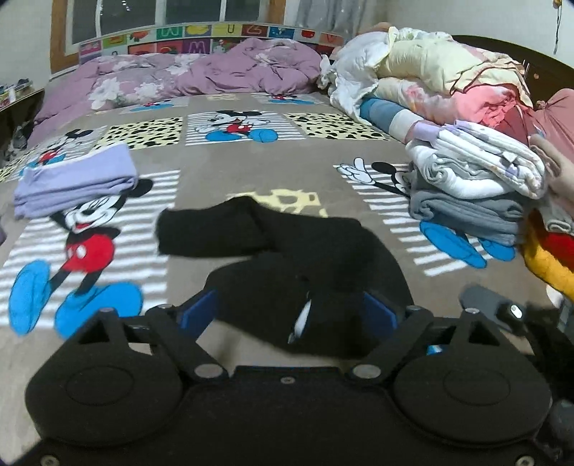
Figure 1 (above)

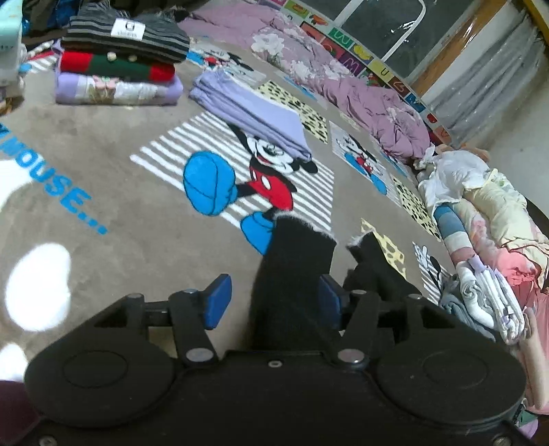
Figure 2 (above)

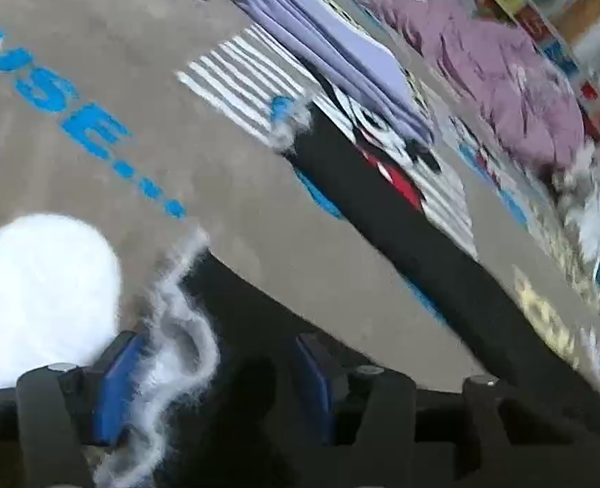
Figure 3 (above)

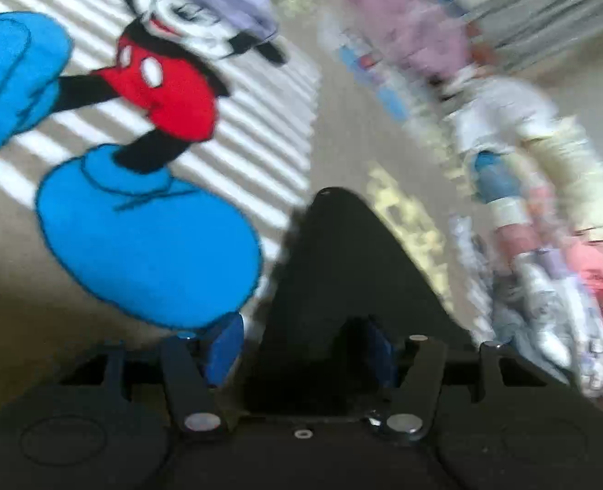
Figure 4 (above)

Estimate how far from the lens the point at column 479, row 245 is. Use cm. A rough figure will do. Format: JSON {"result_cm": 60}
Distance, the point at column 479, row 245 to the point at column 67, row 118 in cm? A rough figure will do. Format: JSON {"result_cm": 66}
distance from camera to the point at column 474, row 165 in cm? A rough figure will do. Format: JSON {"result_cm": 90}
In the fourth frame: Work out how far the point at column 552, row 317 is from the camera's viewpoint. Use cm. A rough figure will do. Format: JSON {"result_cm": 40}
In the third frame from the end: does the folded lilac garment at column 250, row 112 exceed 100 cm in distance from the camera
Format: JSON {"result": false}
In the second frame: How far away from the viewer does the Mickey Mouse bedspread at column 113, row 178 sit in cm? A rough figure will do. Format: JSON {"result_cm": 24}
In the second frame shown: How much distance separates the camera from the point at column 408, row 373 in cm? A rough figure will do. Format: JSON {"result_cm": 5}
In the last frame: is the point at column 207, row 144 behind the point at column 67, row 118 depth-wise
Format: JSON {"result": true}
